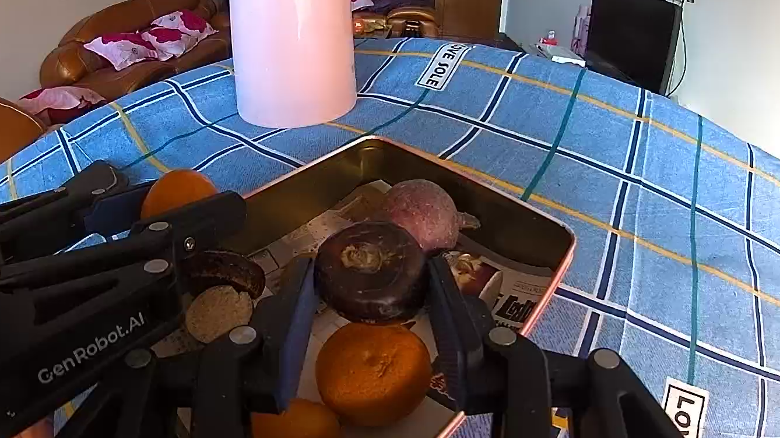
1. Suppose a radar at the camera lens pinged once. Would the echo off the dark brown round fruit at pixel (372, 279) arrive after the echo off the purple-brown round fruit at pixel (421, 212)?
no
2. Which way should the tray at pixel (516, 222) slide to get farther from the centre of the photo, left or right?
right
